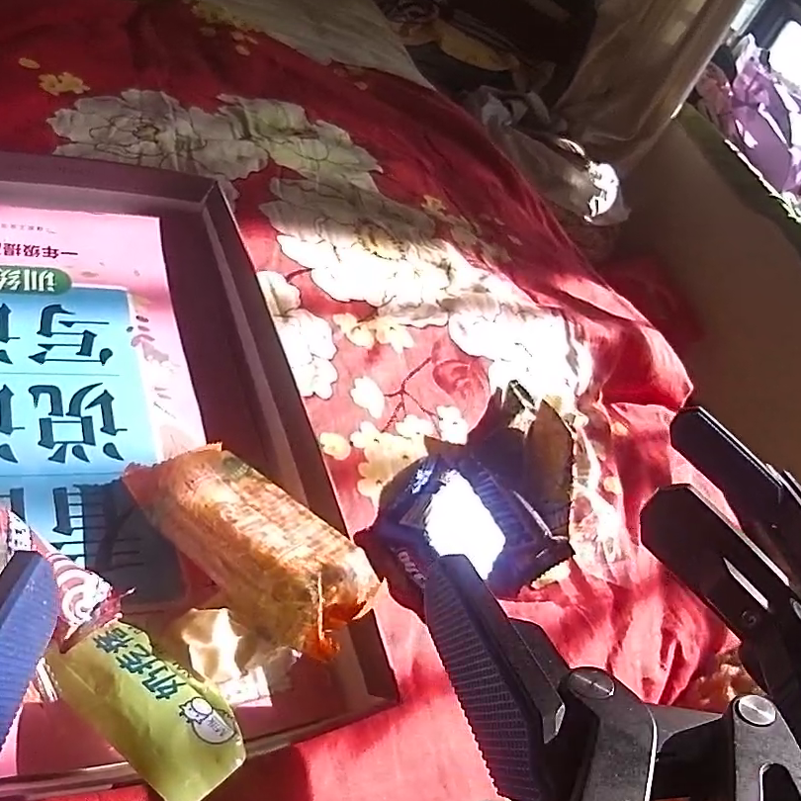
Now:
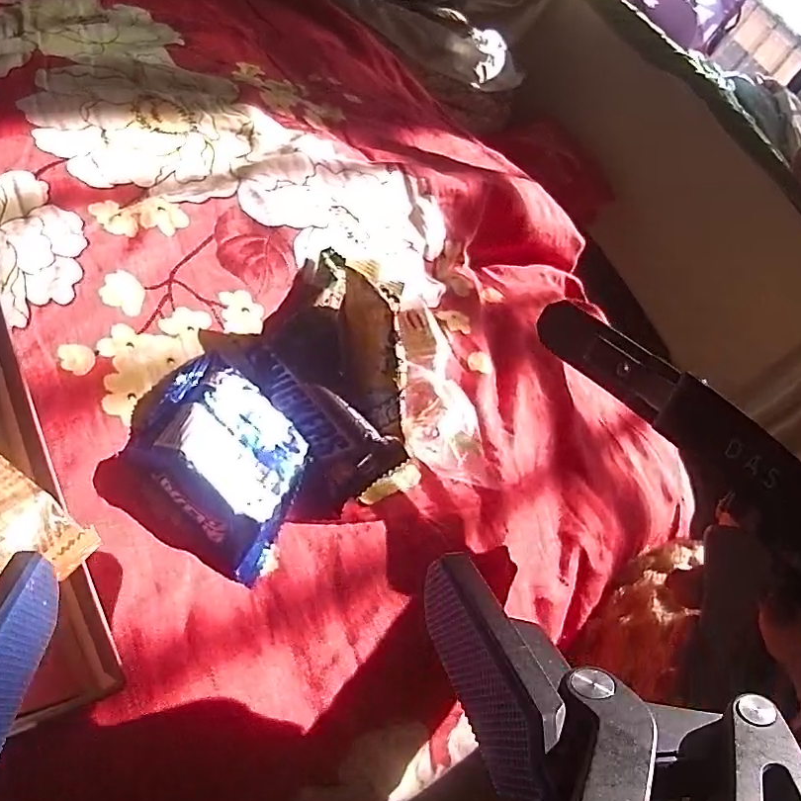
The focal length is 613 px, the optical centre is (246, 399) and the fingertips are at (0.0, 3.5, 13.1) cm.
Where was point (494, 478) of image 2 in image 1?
[625, 578]
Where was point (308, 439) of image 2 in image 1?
[504, 532]
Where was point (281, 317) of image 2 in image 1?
[481, 433]
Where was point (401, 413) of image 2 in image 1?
[570, 520]
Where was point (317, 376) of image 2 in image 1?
[511, 483]
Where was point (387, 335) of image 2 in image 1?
[566, 457]
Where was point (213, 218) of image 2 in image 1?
[430, 342]
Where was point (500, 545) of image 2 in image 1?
[625, 630]
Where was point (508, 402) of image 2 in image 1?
[633, 519]
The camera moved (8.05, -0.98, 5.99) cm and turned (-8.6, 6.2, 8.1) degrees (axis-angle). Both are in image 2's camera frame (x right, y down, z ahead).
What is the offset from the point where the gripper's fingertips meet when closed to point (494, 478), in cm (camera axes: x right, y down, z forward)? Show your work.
In image 1: (625, 578)
Lens distortion: too large to triangulate
Depth ≈ 28.5 cm
Right of the camera ≈ 12.3 cm
Down from the camera ≈ 3.9 cm
Offset = (right, down, depth) − fingertips = (12.3, 3.9, 28.5) − (0.0, 3.5, 13.1) = (12.3, 0.4, 15.4) cm
Would closing now pinch that exact spot? no
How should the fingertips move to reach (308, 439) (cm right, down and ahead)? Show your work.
In image 1: (504, 532)
Lens distortion: too large to triangulate
Depth ≈ 25.6 cm
Right of the camera = (x − centre x) × depth ÷ focal length = (308 − 246) × 25.6 ÷ 613 = 2.6 cm
Down from the camera = (y − centre y) × depth ÷ focal length = (439 − 399) × 25.6 ÷ 613 = 1.7 cm
Offset = (right, down, depth) − fingertips = (2.6, 1.7, 25.6) − (0.0, 3.5, 13.1) = (2.6, -1.8, 12.5) cm
Would closing now pinch that exact spot? no
